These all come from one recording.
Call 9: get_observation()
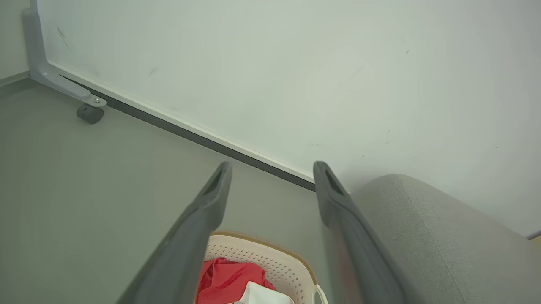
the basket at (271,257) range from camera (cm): 47
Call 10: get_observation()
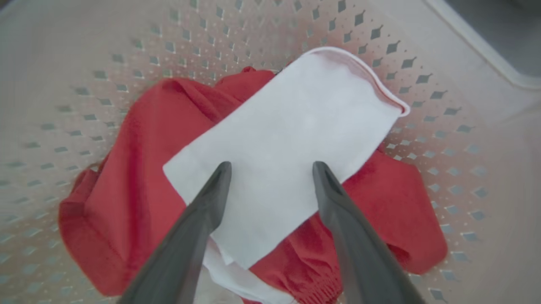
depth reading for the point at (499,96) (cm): 10
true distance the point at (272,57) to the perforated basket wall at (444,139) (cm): 14
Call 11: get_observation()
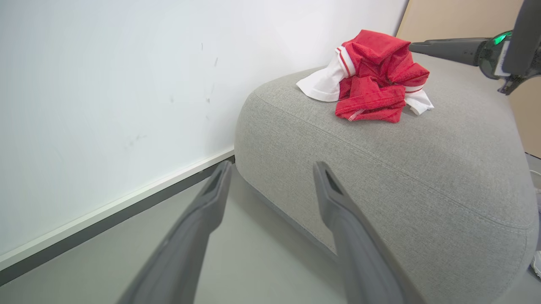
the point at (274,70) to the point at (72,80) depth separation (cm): 34
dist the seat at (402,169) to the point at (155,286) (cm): 33
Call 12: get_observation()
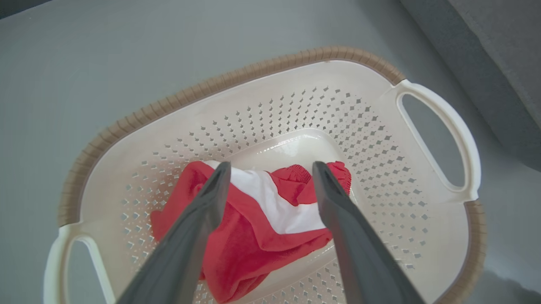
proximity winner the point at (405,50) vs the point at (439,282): point at (439,282)
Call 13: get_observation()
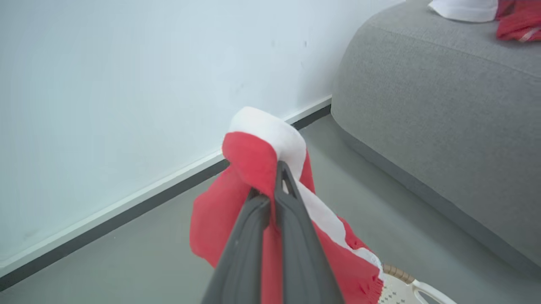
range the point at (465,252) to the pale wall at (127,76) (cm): 71
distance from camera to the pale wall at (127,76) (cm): 32
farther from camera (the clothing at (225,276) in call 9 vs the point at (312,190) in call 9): point at (312,190) in call 9
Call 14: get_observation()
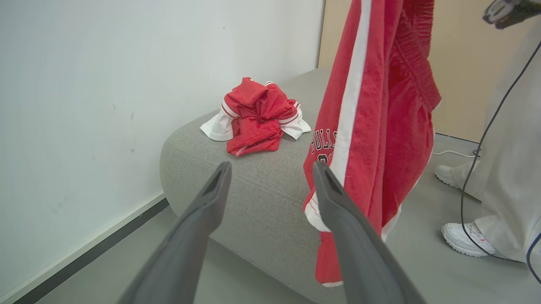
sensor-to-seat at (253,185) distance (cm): 39
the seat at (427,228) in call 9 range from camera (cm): 49
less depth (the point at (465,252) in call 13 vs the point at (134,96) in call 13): point at (134,96) in call 13
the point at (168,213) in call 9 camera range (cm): 53
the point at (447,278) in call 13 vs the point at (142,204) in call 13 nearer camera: point at (447,278) in call 13
